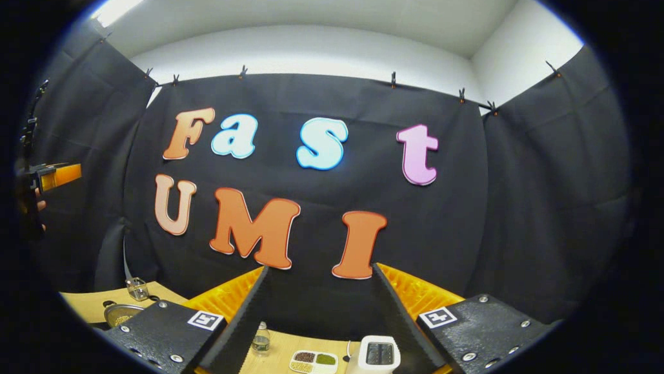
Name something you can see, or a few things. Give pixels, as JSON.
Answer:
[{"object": "white toaster", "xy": [373, 359]}]

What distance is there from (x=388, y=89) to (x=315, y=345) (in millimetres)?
1202

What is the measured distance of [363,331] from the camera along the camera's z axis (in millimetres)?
642

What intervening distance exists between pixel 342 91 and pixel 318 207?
1.670ft

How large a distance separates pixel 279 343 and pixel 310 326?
155 mm

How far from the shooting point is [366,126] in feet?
2.433

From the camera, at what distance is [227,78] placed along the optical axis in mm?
813

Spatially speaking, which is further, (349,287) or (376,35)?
(376,35)

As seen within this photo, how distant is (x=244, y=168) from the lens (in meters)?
0.728

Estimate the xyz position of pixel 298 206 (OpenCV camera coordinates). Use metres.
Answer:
(-0.111, 0.072, 0.704)

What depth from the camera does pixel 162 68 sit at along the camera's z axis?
101.9cm

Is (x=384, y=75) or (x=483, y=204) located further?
(x=384, y=75)

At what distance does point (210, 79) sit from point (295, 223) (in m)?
0.914

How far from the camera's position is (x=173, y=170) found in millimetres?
750

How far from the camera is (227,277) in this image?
0.682 metres

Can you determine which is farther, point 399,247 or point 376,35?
point 376,35

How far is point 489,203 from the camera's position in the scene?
66.2cm

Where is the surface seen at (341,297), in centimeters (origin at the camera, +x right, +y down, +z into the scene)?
(4.3, 44.8, 67.0)
